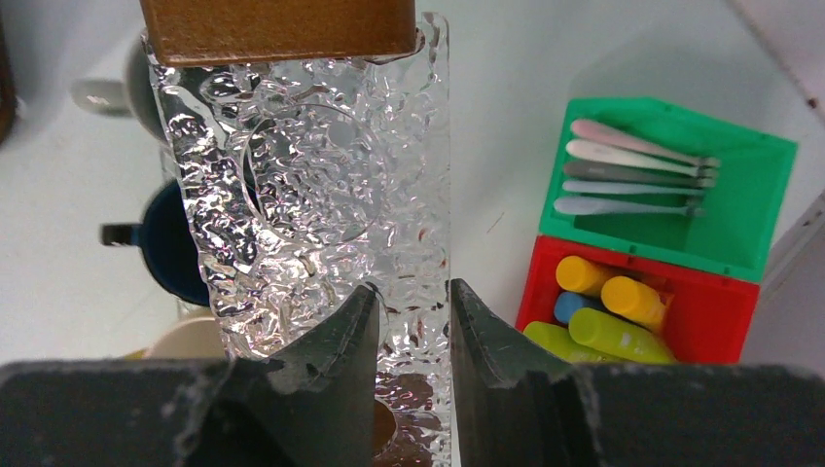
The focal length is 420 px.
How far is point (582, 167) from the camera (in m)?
0.333
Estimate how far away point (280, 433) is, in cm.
4.6
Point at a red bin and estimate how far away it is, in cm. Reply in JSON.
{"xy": [719, 320], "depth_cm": 34.9}
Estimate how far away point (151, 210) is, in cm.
26.2
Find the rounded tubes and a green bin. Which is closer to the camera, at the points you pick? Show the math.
Rounded tubes: at (630, 299), depth: about 30.9 cm
Green bin: at (750, 242), depth: about 34.5 cm
Depths: 30.9 < 34.5
Answer: rounded tubes
